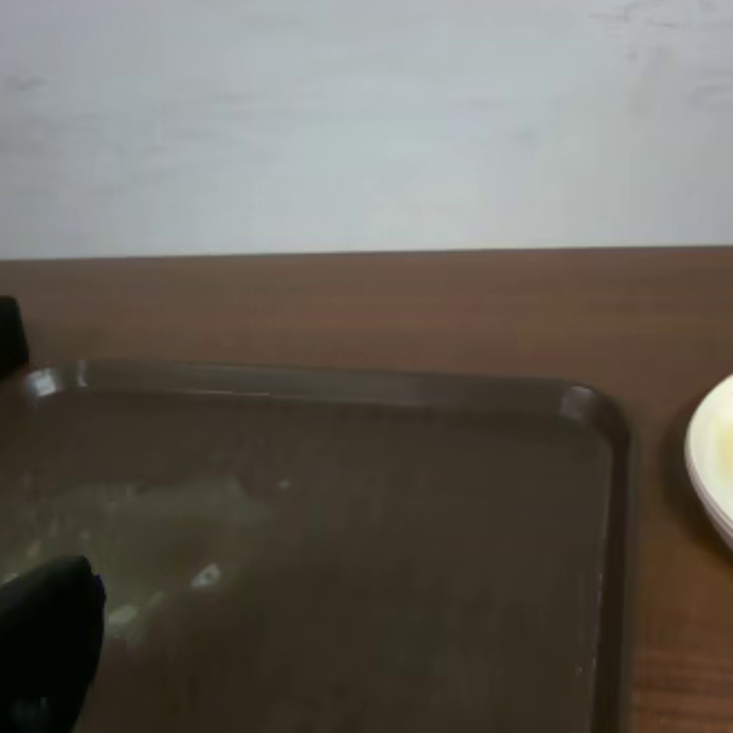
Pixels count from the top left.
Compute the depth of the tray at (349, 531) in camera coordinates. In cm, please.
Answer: 34.6
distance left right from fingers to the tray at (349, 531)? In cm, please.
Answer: 4.5 to the left
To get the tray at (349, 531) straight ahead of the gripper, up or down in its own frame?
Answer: down
